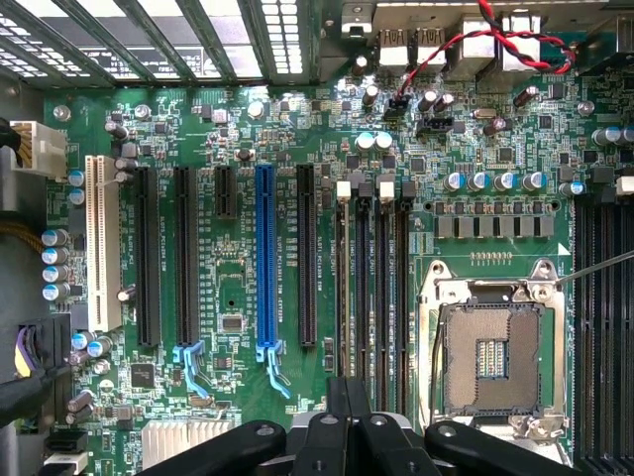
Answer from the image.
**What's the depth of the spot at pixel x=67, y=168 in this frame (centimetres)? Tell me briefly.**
Roughly 20.1 centimeters.

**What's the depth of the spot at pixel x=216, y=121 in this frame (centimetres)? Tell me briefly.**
Roughly 20.1 centimeters.

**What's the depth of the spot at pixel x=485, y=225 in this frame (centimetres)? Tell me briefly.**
Roughly 19.8 centimeters.

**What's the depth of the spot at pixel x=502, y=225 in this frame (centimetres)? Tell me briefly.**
Roughly 19.7 centimeters.

